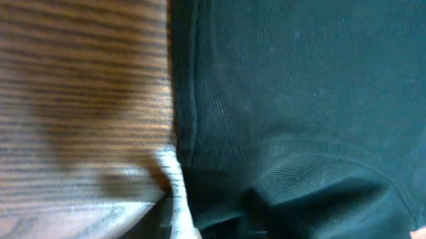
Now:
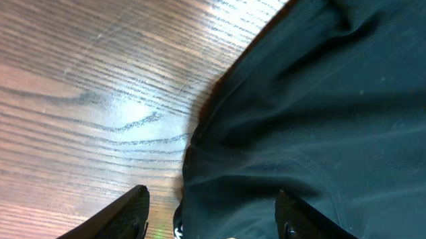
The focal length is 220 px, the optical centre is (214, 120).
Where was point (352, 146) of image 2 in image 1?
[283, 166]
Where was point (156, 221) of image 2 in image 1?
out of view
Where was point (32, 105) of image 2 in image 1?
out of view
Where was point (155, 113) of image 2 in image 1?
moved
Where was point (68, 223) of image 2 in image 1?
out of view
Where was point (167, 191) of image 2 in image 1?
out of view
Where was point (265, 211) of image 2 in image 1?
out of view
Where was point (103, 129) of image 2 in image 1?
out of view
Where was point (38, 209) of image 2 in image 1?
out of view
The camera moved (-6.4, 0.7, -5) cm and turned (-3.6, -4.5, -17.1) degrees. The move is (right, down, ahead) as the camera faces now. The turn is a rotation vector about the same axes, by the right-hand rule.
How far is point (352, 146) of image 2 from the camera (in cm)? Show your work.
In image 1: (283, 166)
Lens distortion: small
Corrected for the turn = (283, 166) rotated by (3.6, 4.5, 17.1) degrees = (286, 174)
Parallax in x = 286 - 352 = -66 px
Pixels from centre = 286 - 214 = 72 px
Depth = (focal length * move right - pixels from centre * move ahead) / parallax = (220 * (-6.4) - 72 * (-5)) / (-66) = (-1408 - (-360)) / (-66) = -1048 / (-66) = 15.9 cm
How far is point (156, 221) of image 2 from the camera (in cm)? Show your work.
In image 1: out of view, so can't triangulate
Estimated depth: about 19.1 cm
